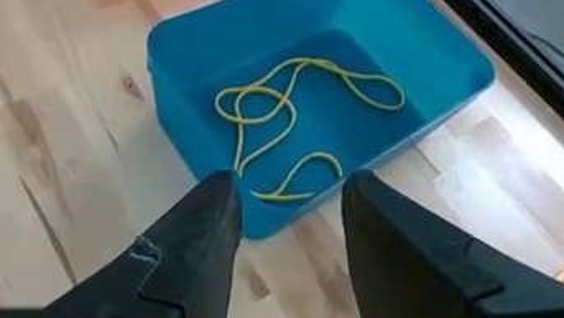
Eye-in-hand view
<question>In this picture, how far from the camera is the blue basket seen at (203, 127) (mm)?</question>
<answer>263 mm.</answer>
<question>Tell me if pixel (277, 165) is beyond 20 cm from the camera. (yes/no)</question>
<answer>Yes.</answer>
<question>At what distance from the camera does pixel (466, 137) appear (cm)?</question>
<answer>38.8 cm.</answer>
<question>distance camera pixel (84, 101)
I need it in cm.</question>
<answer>32.5 cm.</answer>
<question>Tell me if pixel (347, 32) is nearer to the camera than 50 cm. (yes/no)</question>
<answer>Yes.</answer>
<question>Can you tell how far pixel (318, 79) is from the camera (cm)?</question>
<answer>37.6 cm.</answer>
